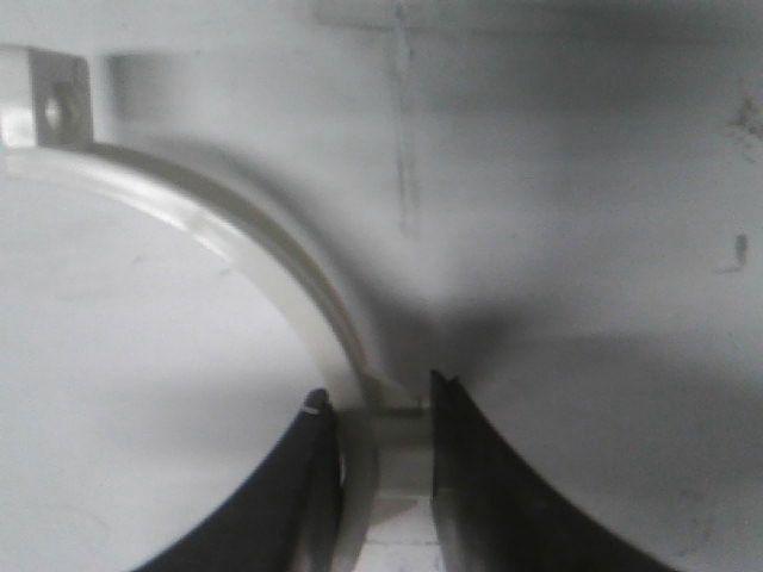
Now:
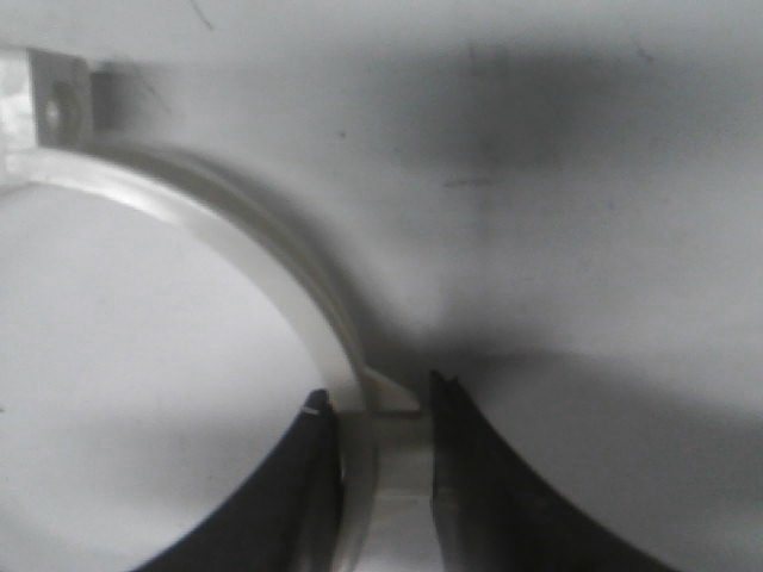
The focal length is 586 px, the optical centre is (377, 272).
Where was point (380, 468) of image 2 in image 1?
moved
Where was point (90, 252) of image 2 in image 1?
out of view
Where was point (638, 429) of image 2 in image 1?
out of view
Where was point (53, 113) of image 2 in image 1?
moved
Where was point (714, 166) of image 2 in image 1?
out of view
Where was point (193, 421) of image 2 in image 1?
out of view
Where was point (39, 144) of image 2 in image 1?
moved
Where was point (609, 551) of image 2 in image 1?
on the gripper
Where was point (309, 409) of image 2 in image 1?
on the gripper
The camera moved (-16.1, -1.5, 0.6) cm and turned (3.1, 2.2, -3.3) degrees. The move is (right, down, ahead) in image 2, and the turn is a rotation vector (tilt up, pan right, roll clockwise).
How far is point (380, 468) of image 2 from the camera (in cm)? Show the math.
Match in image 1: it moved, so can't triangulate
Depth: about 11.7 cm
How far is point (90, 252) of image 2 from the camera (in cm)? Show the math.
Match in image 1: out of view, so can't triangulate
Depth: about 12.6 cm
